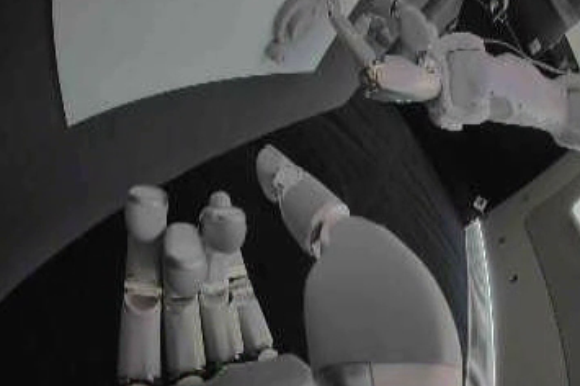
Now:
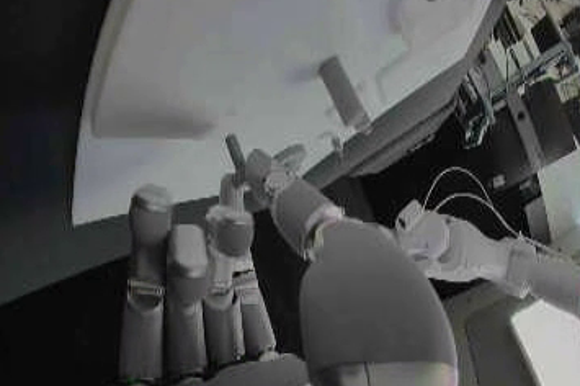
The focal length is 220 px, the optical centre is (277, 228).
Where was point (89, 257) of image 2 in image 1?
[105, 194]
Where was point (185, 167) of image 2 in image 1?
[176, 19]
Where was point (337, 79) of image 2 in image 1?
out of view
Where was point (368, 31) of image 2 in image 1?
out of view
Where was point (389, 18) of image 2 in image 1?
out of view
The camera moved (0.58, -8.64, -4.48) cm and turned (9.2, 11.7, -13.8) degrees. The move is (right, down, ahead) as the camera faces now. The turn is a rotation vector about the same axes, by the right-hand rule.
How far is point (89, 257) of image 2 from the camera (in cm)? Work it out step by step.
In image 1: (105, 194)
Lens distortion: too large to triangulate
Depth by eye: about 22.4 cm
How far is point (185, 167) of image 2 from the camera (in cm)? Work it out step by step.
In image 1: (176, 19)
Lens distortion: too large to triangulate
Depth by eye: about 18.3 cm
